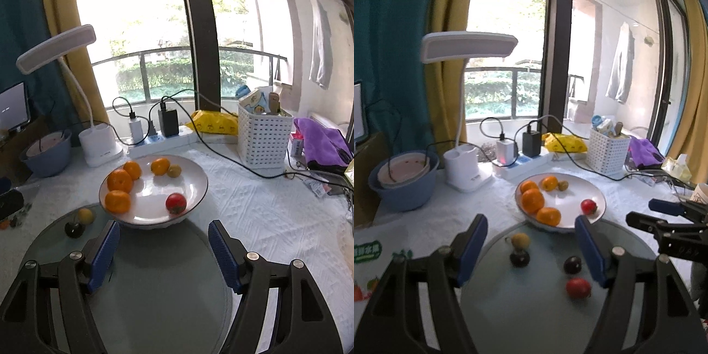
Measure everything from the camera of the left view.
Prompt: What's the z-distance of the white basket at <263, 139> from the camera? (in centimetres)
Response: about 27.9 centimetres

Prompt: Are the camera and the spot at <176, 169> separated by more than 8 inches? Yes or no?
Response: yes

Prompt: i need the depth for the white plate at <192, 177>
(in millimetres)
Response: about 293 millimetres

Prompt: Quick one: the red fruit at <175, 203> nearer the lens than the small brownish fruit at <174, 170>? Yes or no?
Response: yes

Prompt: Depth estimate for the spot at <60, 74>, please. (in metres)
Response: about 0.301 metres

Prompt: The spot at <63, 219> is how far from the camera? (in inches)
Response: about 9.5 inches

